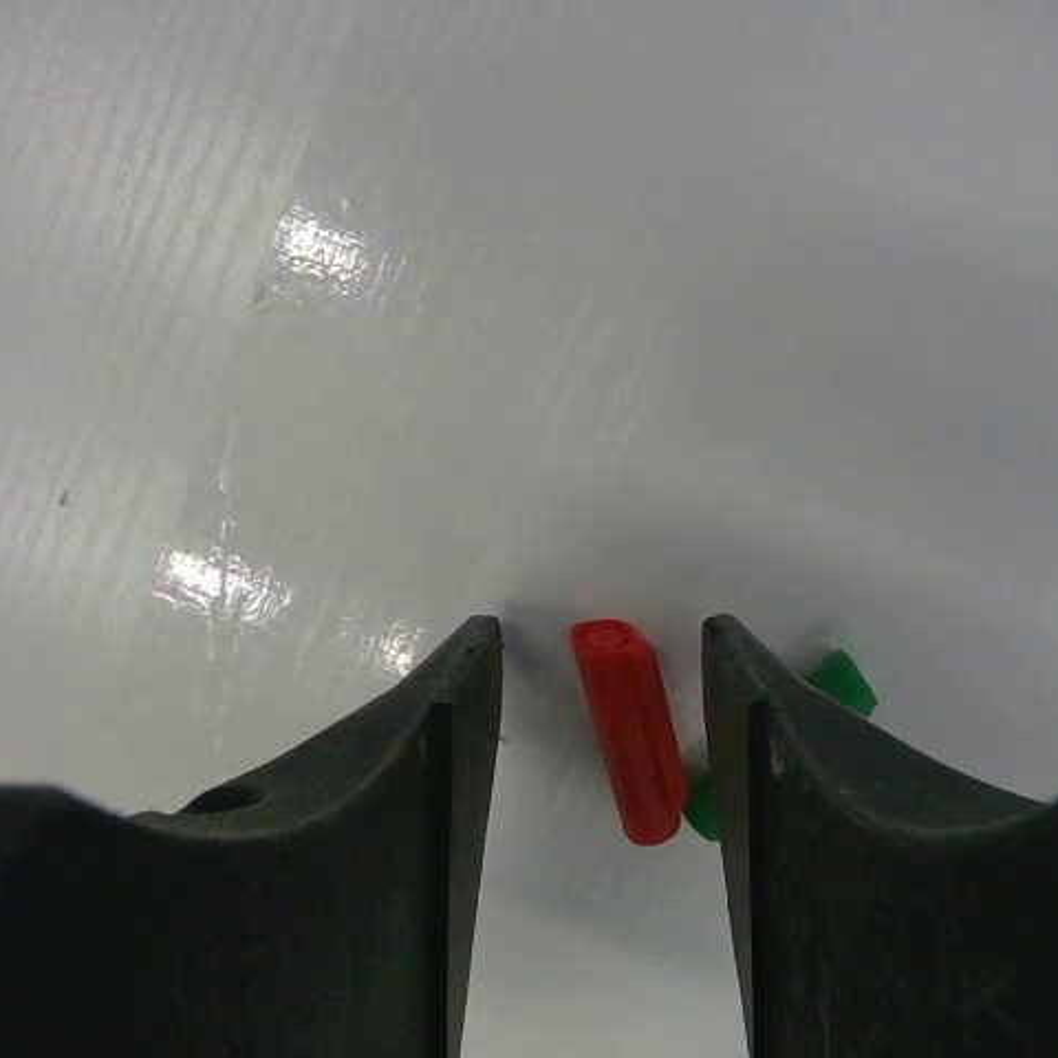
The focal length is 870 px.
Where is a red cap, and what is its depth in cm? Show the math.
Position in the image: (620, 671)
Edge pixels: (605, 620), (665, 837)
Size in pixels = √((665 - 605)² + (837 - 620)²) = 225 px
Real size ≈ 4.2 cm
Distance = focal length × real size / size in pixels = 870 × 4.2 / 225 = 16.2 cm
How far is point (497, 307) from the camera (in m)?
0.141
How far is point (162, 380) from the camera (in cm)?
14.2
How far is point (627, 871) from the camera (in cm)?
16.9
